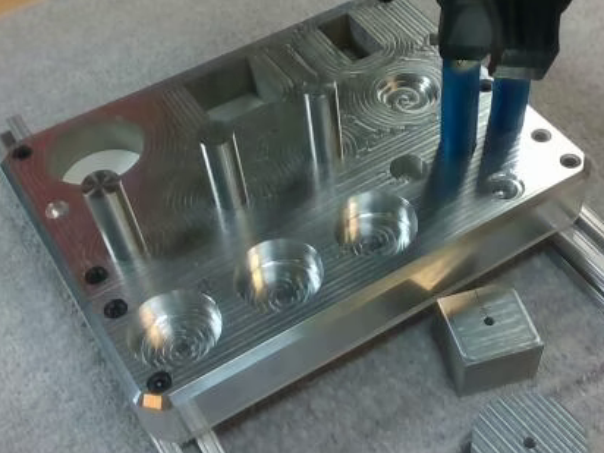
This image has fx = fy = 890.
[request] Can you tell how far the spot at (x=30, y=289) is from the camera, in centimeters? Just the number.
[reply] 48.8
[request] From this vantage point, how far off is the spot at (x=318, y=211), in centimeters? Just the number.
[reply] 42.9
[request] Find out if the spot at (x=54, y=25) is farther than 30 cm from the camera
(yes/no)
[reply] yes
[request] The spot at (x=60, y=110) and the spot at (x=512, y=13): which one is nearer to the camera?
[reply] spot at (x=512, y=13)
[request] Please give distance of the spot at (x=512, y=13) from the spot at (x=30, y=289). (Unit: centimeters) Just the number.
[reply] 29.6
[request] The spot at (x=289, y=393) further away than the spot at (x=38, y=32)? (yes/no)
[reply] no
[request] Measure the spot at (x=289, y=393) to the spot at (x=60, y=110), straight line. (Unit: centimeters) Just the number.
[reply] 25.7
